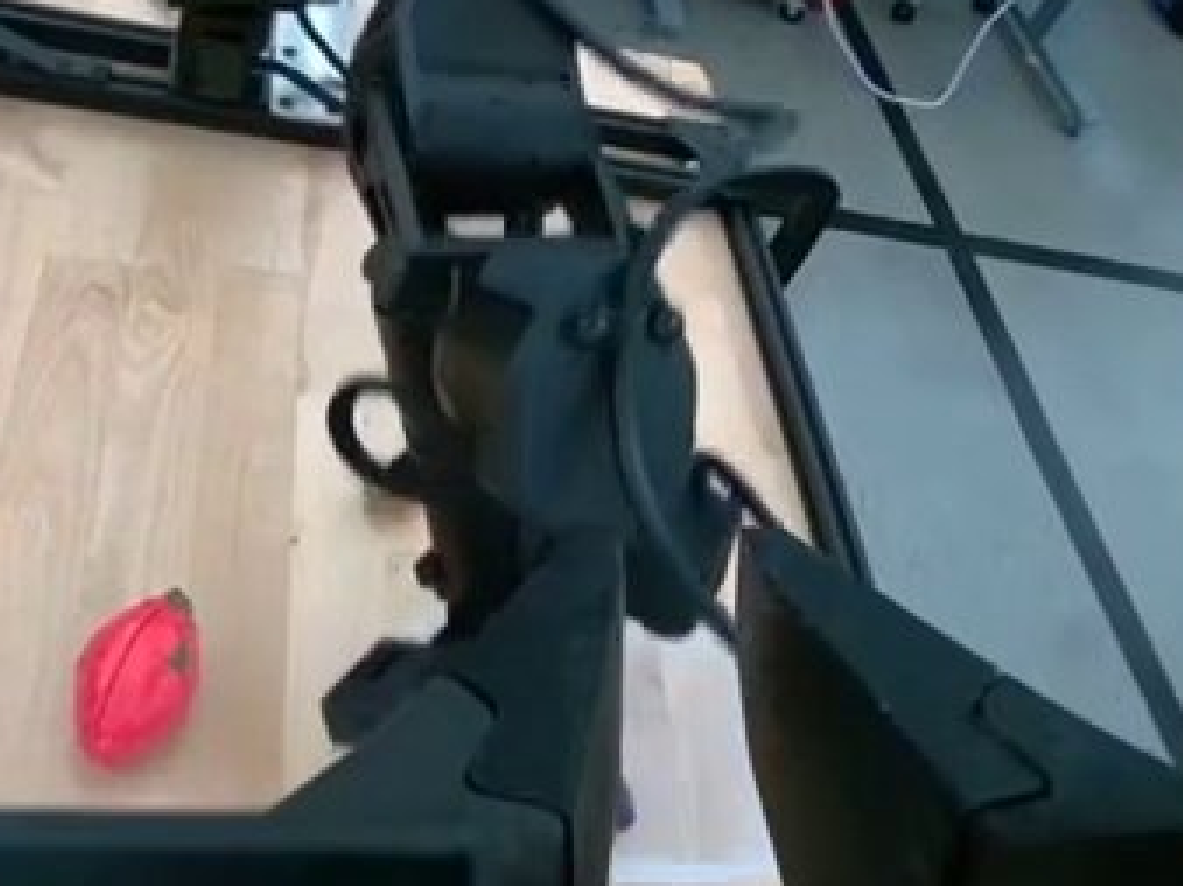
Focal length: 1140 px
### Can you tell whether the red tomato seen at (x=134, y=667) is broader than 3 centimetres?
Yes

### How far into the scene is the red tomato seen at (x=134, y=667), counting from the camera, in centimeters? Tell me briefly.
45.9 centimetres, roughly.

